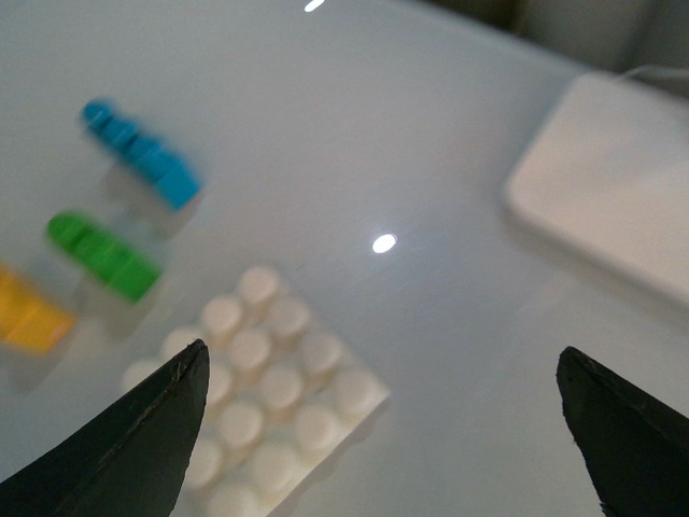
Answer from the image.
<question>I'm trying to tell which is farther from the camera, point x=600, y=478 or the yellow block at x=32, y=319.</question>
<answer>The yellow block at x=32, y=319</answer>
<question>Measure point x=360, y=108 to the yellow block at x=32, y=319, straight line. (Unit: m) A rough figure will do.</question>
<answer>About 0.33 metres</answer>
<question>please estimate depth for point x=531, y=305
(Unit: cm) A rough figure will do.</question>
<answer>About 33 centimetres</answer>
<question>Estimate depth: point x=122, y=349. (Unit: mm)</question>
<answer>About 313 millimetres</answer>
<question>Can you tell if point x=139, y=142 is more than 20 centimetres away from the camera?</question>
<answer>Yep</answer>
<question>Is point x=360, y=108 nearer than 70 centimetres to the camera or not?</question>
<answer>Yep</answer>
